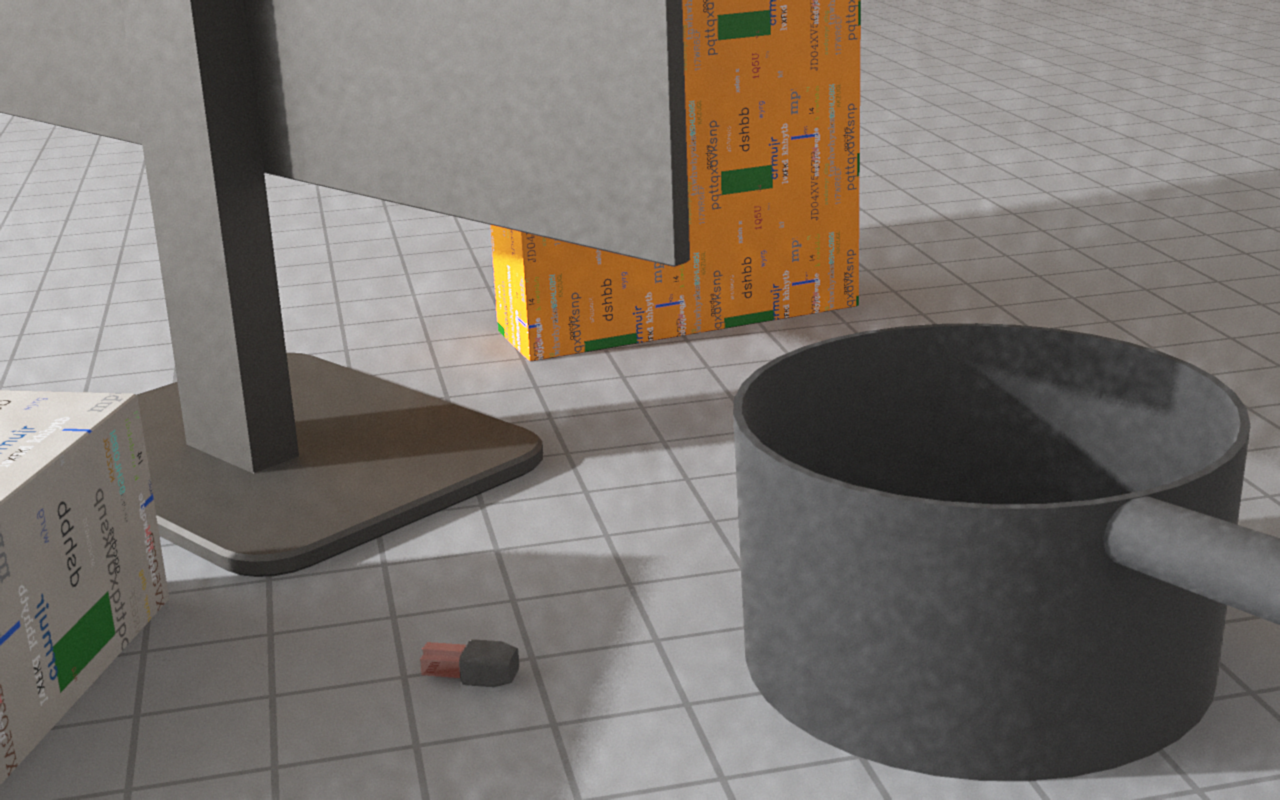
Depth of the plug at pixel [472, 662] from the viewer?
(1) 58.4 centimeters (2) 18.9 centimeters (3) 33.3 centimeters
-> (1) 58.4 centimeters
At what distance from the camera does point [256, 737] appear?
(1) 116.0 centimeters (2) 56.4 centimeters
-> (2) 56.4 centimeters
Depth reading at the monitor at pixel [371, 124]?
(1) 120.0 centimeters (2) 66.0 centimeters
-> (2) 66.0 centimeters
